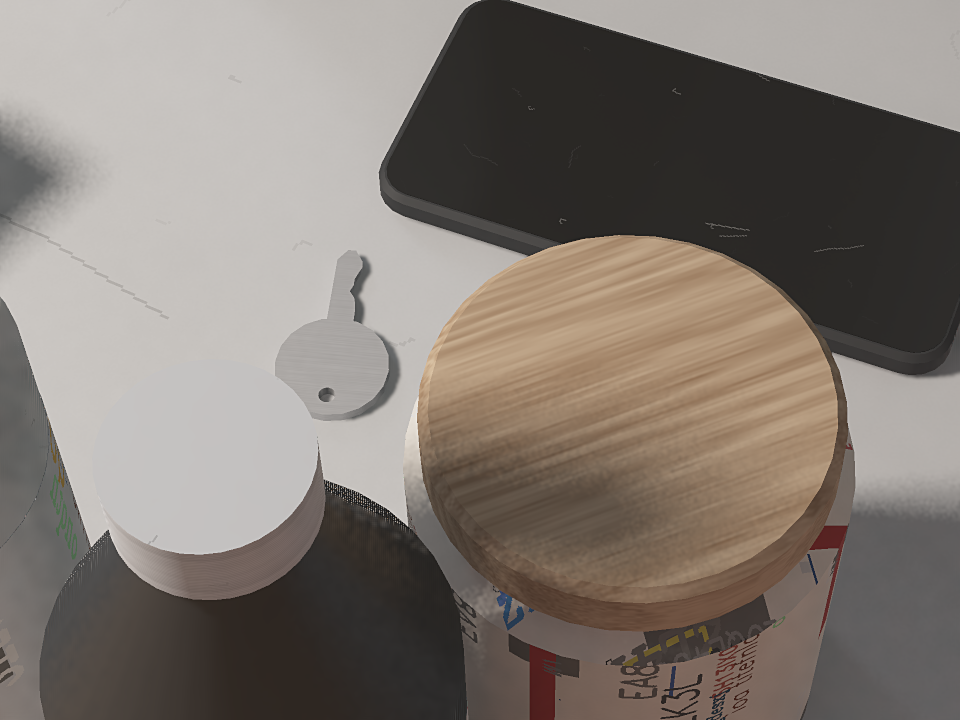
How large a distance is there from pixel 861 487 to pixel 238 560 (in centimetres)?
26.0

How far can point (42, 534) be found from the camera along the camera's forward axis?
0.421m

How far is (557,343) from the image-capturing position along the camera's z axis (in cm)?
43.4

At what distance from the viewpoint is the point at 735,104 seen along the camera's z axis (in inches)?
23.31

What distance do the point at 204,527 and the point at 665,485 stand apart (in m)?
0.128

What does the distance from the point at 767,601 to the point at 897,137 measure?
0.642 ft

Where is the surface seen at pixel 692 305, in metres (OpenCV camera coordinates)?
(0.039, -0.010, 0.438)

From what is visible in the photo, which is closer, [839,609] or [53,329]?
[839,609]

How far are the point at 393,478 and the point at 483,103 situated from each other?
105 mm

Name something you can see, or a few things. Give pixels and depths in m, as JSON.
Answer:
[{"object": "jar", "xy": [633, 485], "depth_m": 0.418}]

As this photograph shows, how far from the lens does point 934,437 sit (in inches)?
21.61

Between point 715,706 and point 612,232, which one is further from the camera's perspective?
point 612,232

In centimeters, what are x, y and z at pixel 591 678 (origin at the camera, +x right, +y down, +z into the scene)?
(2.0, 5.7, 42.7)

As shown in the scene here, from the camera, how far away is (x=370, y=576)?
13.58 inches

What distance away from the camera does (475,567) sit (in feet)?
1.388

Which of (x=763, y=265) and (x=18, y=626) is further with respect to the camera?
(x=763, y=265)

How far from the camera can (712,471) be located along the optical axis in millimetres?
419

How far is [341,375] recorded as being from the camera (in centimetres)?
55.8
